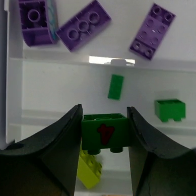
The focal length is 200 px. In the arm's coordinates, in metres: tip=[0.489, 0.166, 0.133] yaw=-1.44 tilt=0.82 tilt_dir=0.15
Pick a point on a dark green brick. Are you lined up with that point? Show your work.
Dark green brick: pixel (104, 134)
Going straight down, the gripper lands at: (105, 109)
Offset right in the picture ≈ 0.002 m
Offset up in the picture ≈ -0.011 m
Picture right, in the arm's axes = (cos(yaw), sin(yaw)) = (cos(-1.44), sin(-1.44)) = (0.130, -0.991)
Picture up, in the arm's axes = (-sin(yaw), cos(yaw)) = (0.991, 0.130)
Move = offset right × picture right + offset up × picture up = 0.002 × (0.130, -0.991) + (-0.011) × (0.991, 0.130) = (-0.011, -0.003) m
Target = tip + move = (0.489, 0.166) + (-0.011, -0.003) = (0.478, 0.163) m
Length of the move = √((-0.011)² + (-0.003)²) = 0.011 m
Lined up (within 0.02 m)? 0.011 < 0.02, so yes
